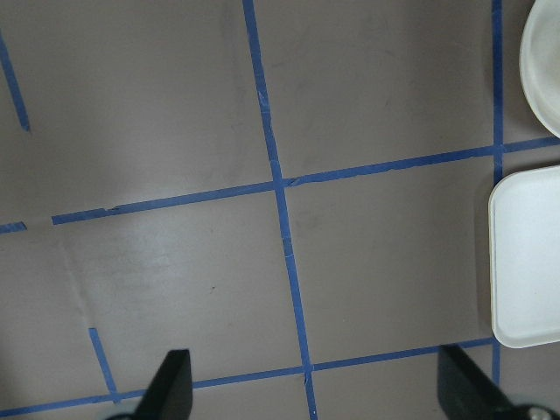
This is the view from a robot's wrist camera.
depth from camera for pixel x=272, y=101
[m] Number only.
0.412
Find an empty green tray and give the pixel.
Can't see any empty green tray
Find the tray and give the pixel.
x=525, y=263
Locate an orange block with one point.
No orange block in this image
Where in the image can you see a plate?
x=542, y=45
